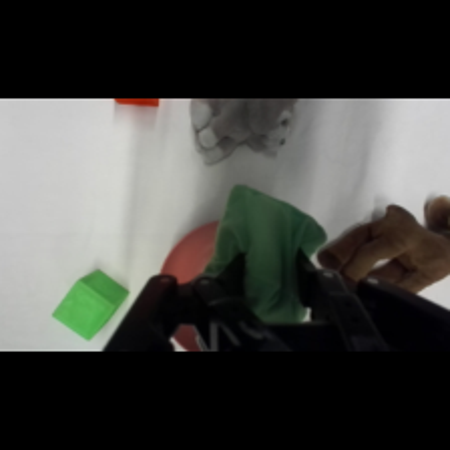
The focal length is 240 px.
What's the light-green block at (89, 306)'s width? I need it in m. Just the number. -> 0.058
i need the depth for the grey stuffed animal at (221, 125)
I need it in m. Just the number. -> 0.278
